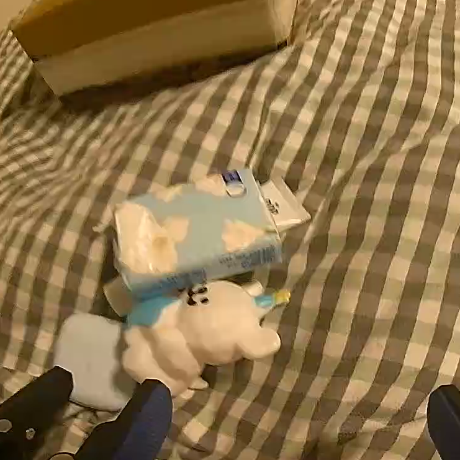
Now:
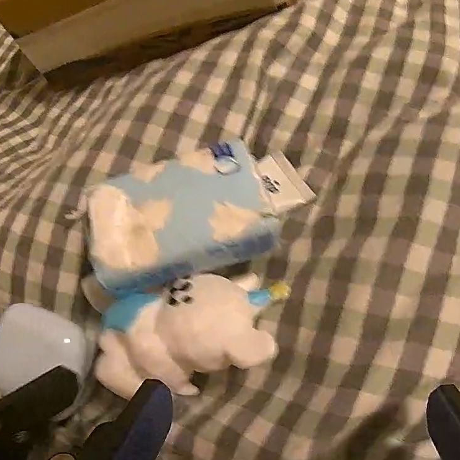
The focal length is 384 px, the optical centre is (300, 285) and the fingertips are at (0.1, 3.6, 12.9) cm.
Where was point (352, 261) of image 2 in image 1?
[343, 272]
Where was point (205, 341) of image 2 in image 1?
[219, 336]
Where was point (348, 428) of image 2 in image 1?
[341, 410]
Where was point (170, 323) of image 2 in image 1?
[189, 320]
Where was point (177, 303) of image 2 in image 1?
[196, 304]
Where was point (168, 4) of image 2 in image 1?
[179, 39]
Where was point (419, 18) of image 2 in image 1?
[404, 58]
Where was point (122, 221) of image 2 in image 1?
[146, 234]
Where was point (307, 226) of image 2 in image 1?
[303, 243]
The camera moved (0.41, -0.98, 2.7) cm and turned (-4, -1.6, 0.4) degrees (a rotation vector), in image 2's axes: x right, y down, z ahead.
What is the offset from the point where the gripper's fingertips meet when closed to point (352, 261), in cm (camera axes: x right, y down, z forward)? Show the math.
In image 1: (343, 272)
Lens distortion: small
Without the rotation = (343, 272) rotated by (4, 1.6, -0.4) degrees = (354, 245)
Disparity in y = 245 - 261 = -16 px
Pixels from centre = 245 - 285 = -40 px
Depth = (focal length × move down - pixels from centre × move ahead) / disparity = (384 × (-0.98) - (-40) × 2.7) / (-16) = (-376.32 - (-108)) / (-16) = -268.32 / (-16) = 16.8 cm
Right of the camera = (x - centre x) × depth / focal length = (352 - 300) × 16.8 / 384 = 2.3 cm
Down from the camera = (y - centre y) × depth / focal length = (261 - 285) × 16.8 / 384 = -1.1 cm
From the fingertips = (right, down, depth) - fingertips = (2.3, -1.1, 16.8) - (0.1, 3.6, 12.9) = (2.2, -4.7, 3.9) cm
Between the fingers? no
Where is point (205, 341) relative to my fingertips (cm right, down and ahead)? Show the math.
In image 1: (219, 336)
Lens distortion: small
Without the rotation = (219, 336) rotated by (4, 1.6, -0.4) degrees = (231, 309)
Disparity in y = 309 - 341 = -32 px
Pixels from centre = 309 - 285 = 24 px
Depth = (focal length × move down - pixels from centre × move ahead) / disparity = (384 × (-0.98) - 24 × 2.7) / (-32) = (-376.32 - 64.8) / (-32) = -441.12 / (-32) = 13.8 cm
Right of the camera = (x - centre x) × depth / focal length = (205 - 300) × 13.8 / 384 = -3.4 cm
Down from the camera = (y - centre y) × depth / focal length = (341 - 285) × 13.8 / 384 = 2.0 cm
From the fingertips = (right, down, depth) - fingertips = (-3.4, 2.0, 13.8) - (0.1, 3.6, 12.9) = (-3.5, -1.6, 0.9) cm
Between the fingers? maybe
